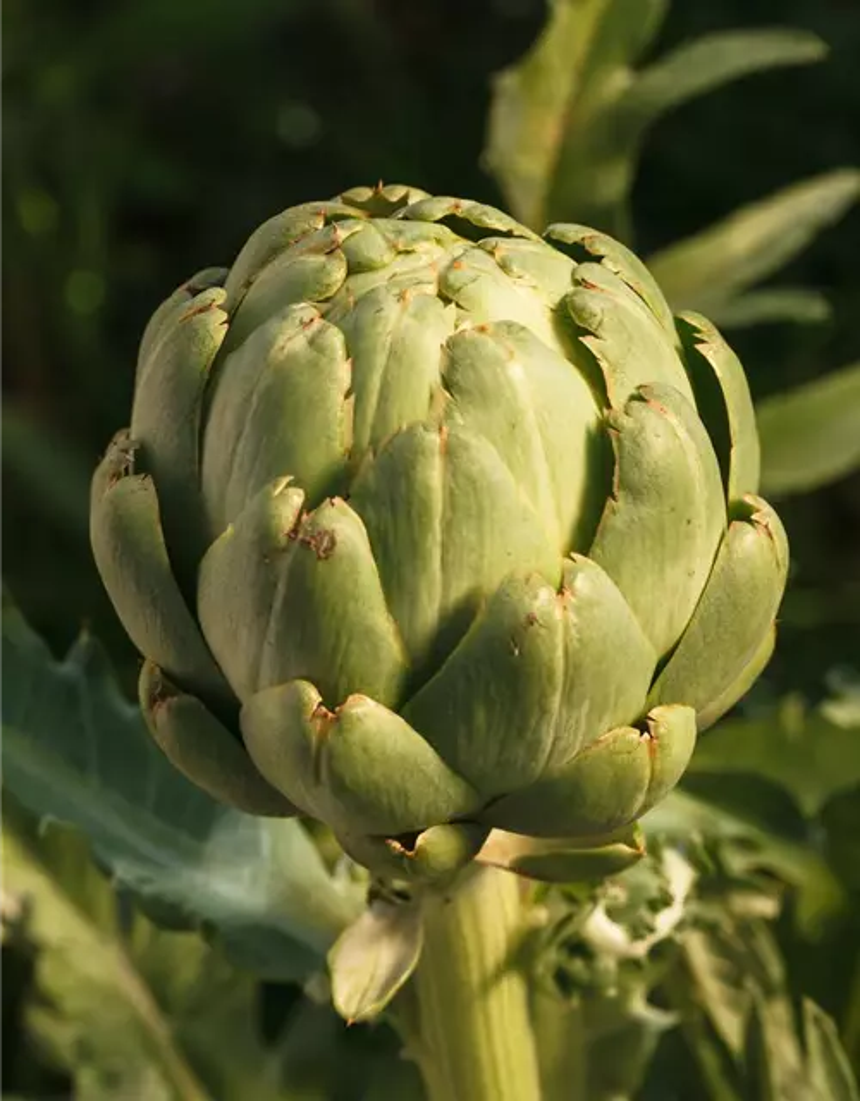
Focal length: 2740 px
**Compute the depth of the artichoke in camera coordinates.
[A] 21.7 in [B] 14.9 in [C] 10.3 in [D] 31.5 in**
B

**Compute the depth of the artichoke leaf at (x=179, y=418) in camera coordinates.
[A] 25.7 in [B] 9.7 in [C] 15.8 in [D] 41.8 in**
C

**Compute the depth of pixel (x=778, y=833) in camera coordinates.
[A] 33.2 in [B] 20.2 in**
B

